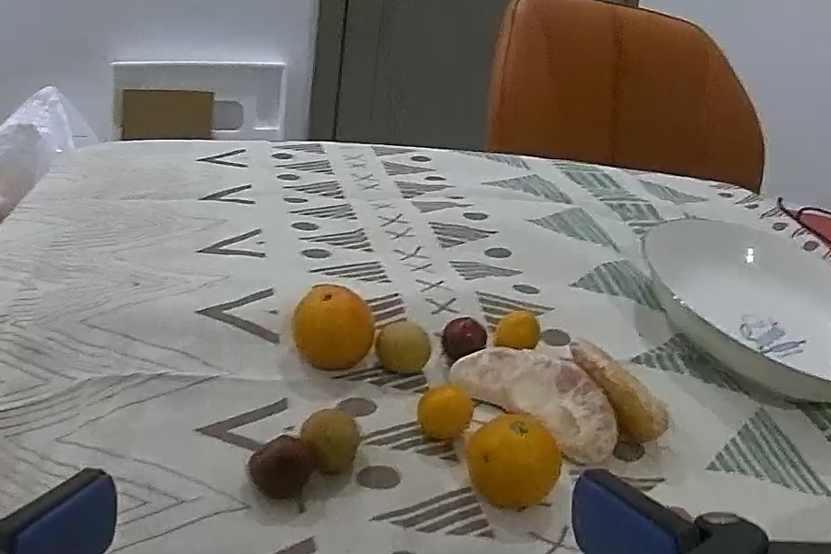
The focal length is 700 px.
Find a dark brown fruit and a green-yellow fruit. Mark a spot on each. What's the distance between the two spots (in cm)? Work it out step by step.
Dark brown fruit: at (280, 468), depth ~ 26.4 cm
Green-yellow fruit: at (333, 430), depth ~ 28.1 cm
Difference in the image plane ~ 2.3 cm
Depth difference = 28.1 - 26.4 = 1.7 cm
Straight-line distance = sqrt(difference in the image plane**2 + depth difference**2) = sqrt(2.3**2 + 1.7**2) = 2.9 cm
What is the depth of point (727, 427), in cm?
32.6
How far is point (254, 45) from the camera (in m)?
1.704
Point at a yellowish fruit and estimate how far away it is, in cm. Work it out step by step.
Position in the image: (513, 460)
Edges: (513, 414), (513, 507)
Span in the image = 507 - 414 = 93 px
Physical span ~ 3.8 cm
Distance = focal length * physical span / span in the image = 700 * 3.8 / 93 = 28.6 cm
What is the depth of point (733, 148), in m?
0.900
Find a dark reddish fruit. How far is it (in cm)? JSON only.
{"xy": [461, 338], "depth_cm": 35.4}
